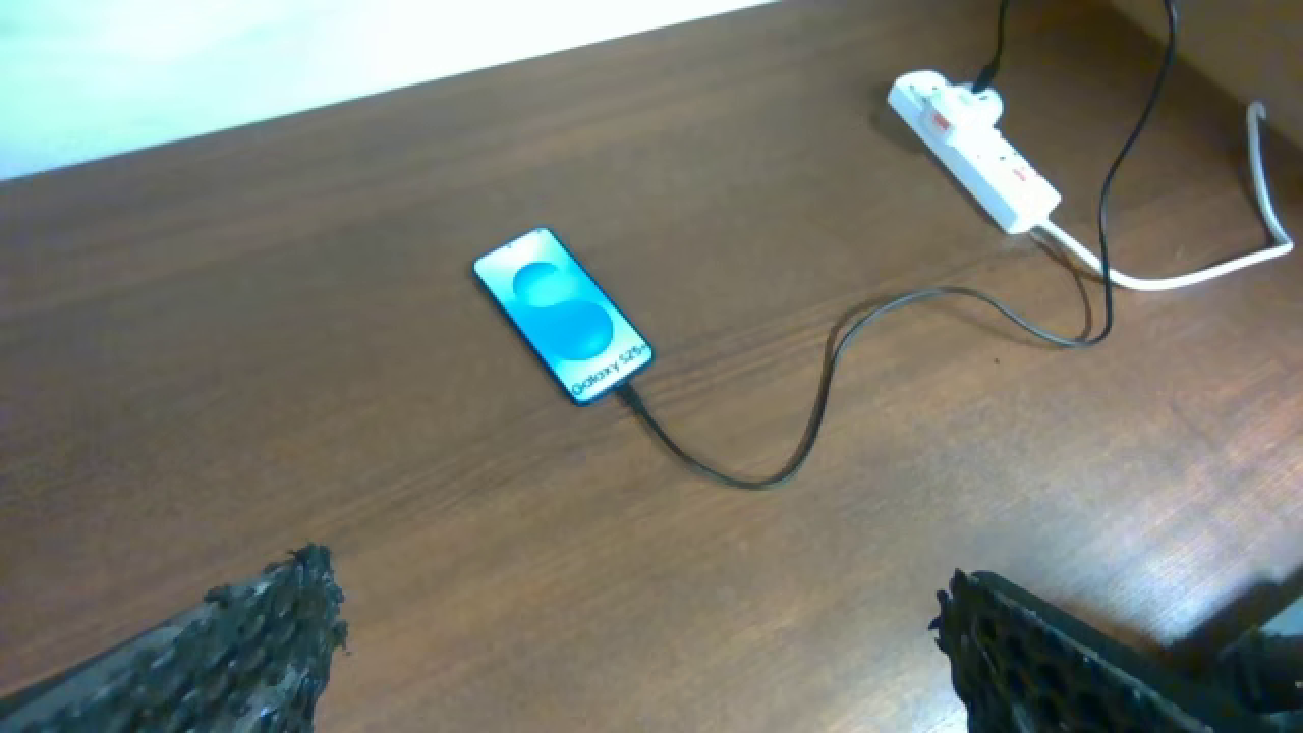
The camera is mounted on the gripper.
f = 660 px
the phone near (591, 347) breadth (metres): 0.073
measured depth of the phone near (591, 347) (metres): 0.515
